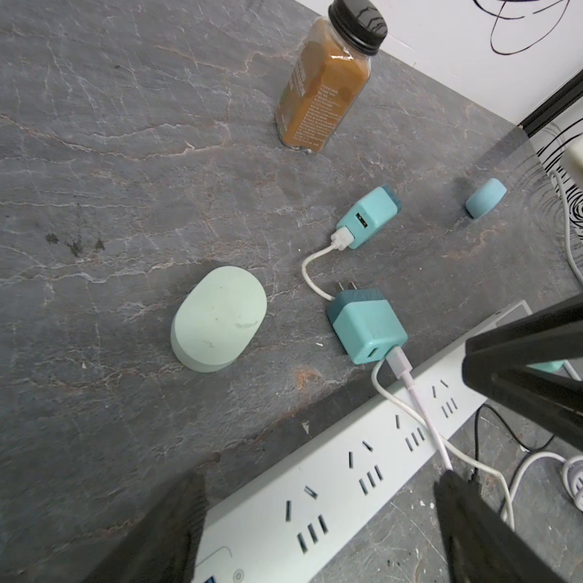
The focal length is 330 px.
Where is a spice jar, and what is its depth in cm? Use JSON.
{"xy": [345, 37], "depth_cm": 22.4}
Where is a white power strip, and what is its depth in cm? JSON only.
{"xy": [290, 519], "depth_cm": 15.0}
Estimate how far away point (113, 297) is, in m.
0.177
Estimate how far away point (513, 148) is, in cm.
60.8
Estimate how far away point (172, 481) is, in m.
0.159
